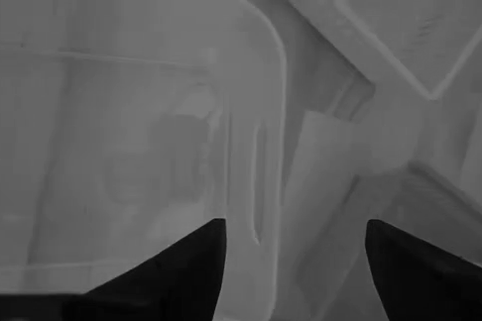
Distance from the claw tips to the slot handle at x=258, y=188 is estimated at 10 cm.
